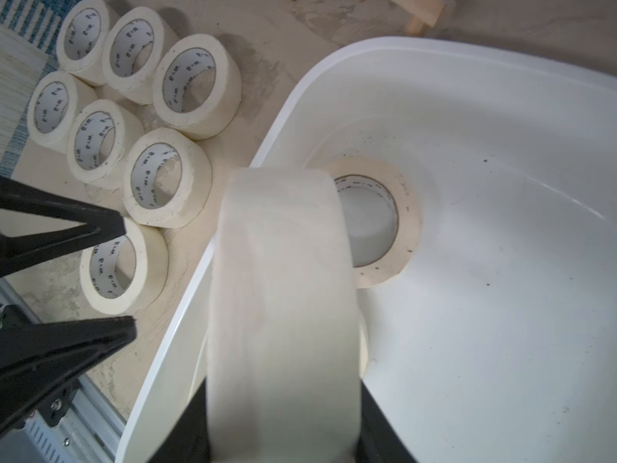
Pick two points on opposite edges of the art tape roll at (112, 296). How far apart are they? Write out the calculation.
Physical size ≈ 12.2 cm
Edges: (87, 300), (163, 239)
Size in pixels = √((163 − 87)² + (300 − 239)²) = 97 px
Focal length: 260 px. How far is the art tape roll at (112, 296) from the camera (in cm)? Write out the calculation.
Distance from the camera = focal length × physical size ÷ size in pixels = 260 × 12.2 ÷ 97 = 32.7 cm
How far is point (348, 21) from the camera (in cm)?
31.5
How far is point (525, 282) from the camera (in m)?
0.229
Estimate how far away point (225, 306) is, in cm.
6.4
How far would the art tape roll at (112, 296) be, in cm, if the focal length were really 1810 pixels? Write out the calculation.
Distance from the camera = focal length × physical size ÷ size in pixels = 1810 × 12.2 ÷ 97 = 227.6 cm
